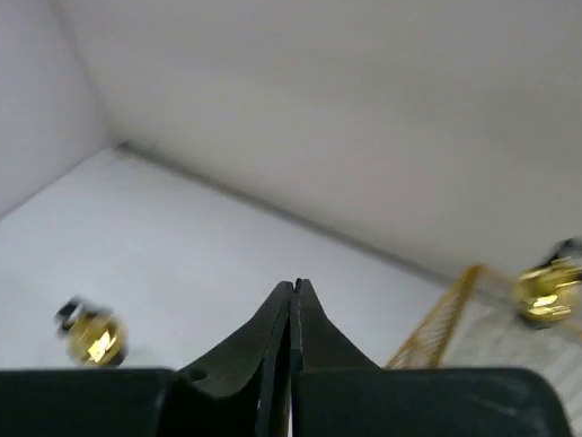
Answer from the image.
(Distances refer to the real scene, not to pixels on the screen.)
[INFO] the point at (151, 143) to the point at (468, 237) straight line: 59.0 centimeters
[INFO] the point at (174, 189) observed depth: 78.7 centimeters
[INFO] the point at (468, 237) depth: 56.7 centimeters
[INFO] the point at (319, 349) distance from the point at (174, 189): 73.5 centimeters
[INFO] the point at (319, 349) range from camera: 8.7 centimeters
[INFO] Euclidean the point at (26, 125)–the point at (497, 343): 79.9 centimeters
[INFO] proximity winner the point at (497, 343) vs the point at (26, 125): the point at (497, 343)
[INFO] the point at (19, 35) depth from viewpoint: 70.6 centimeters
